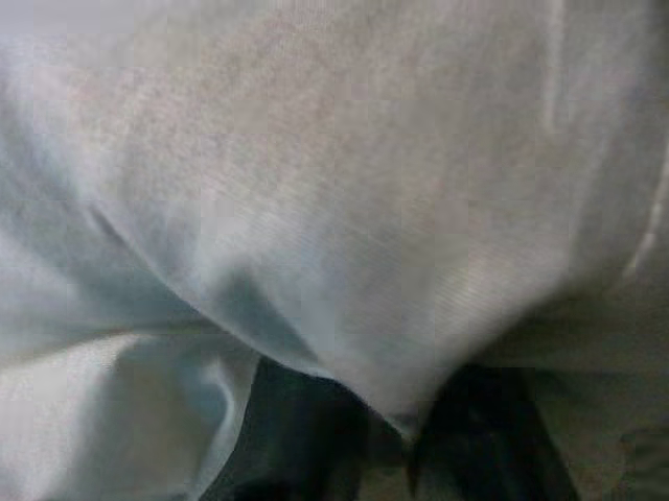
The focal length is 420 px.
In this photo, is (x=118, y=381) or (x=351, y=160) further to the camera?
(x=118, y=381)

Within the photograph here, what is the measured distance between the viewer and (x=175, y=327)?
0.256ft

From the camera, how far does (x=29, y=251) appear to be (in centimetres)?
7.1

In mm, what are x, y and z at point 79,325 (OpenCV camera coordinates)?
(-47, 14, 78)

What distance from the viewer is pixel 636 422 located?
0.271 ft

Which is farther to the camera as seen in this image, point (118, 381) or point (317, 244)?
point (118, 381)

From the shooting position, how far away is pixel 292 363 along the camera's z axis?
0.063m

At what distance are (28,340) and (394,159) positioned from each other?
7.9 centimetres

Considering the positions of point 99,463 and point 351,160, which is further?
point 99,463

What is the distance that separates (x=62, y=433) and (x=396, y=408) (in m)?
0.062

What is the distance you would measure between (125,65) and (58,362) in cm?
5.9

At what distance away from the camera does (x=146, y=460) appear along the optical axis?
0.081 m

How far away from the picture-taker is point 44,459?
7.9 centimetres

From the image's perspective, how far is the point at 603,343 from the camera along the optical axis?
0.205 ft

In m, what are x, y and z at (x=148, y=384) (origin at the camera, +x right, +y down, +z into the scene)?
(-0.035, 0.026, 0.080)

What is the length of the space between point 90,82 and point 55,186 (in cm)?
1.6

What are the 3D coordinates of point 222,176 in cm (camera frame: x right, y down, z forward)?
(-1.4, -0.9, 5.3)

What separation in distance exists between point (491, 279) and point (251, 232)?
0.030 meters

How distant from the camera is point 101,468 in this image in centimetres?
7.8

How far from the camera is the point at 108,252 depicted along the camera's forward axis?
0.065 metres

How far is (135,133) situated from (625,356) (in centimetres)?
7.7
